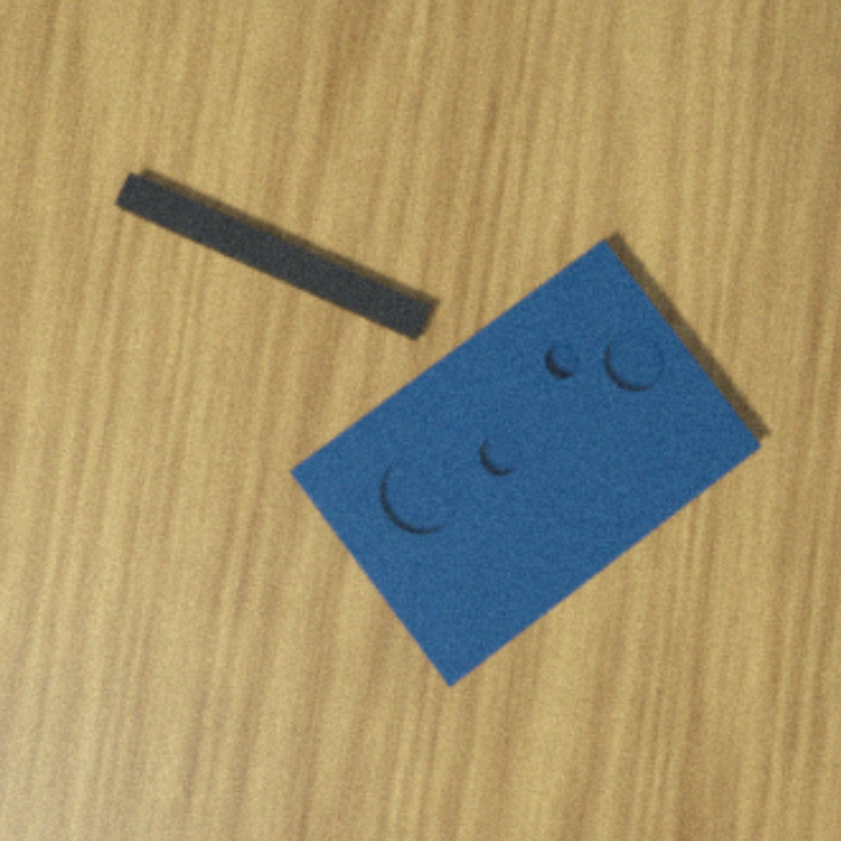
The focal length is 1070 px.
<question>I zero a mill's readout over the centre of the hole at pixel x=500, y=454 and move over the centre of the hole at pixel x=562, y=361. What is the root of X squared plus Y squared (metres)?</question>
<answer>0.05</answer>
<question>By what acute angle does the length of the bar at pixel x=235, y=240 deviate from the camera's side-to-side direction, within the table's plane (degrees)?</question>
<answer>24</answer>
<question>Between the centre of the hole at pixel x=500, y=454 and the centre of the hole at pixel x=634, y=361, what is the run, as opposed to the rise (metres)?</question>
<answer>0.07</answer>
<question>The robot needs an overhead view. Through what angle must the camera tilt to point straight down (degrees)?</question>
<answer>5</answer>
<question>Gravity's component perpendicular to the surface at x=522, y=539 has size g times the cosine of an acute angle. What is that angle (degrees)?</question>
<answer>0</answer>
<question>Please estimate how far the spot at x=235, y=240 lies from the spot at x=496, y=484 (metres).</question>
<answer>0.15</answer>
